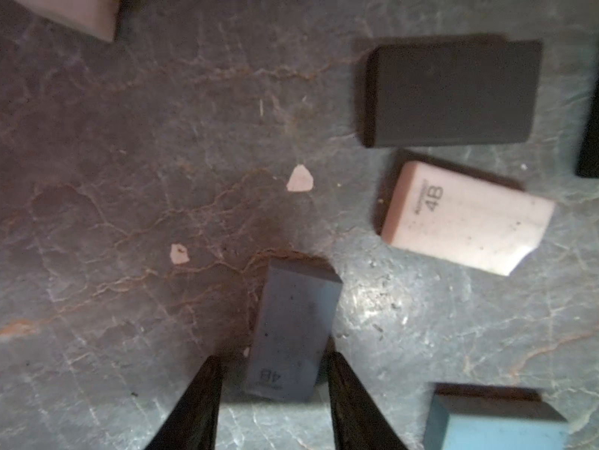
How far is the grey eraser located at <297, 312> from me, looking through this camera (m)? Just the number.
0.083
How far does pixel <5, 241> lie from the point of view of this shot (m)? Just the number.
0.078
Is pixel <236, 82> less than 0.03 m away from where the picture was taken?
no
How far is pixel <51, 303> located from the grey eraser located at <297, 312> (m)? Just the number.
0.090
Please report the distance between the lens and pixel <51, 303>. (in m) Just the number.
0.084
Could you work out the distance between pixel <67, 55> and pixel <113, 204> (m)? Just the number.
0.044
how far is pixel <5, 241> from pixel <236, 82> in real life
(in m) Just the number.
0.095
